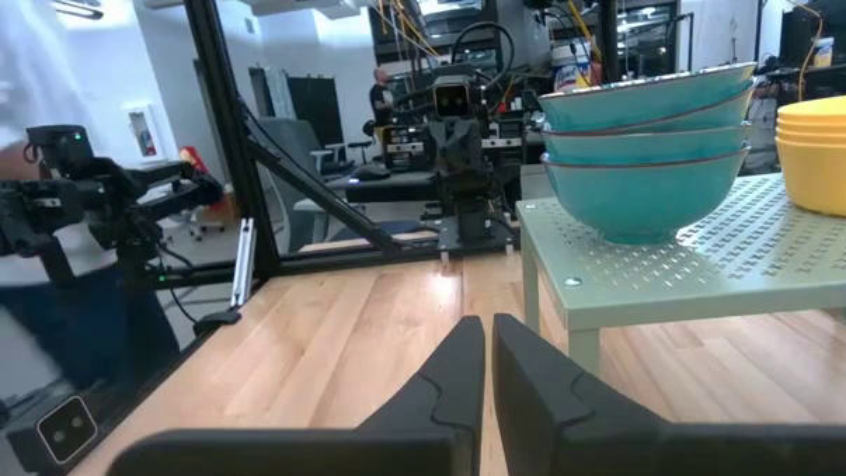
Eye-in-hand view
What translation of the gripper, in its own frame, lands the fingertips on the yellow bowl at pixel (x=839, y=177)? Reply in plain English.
0.23 m right, 0.00 m up and 0.17 m forward to get there.
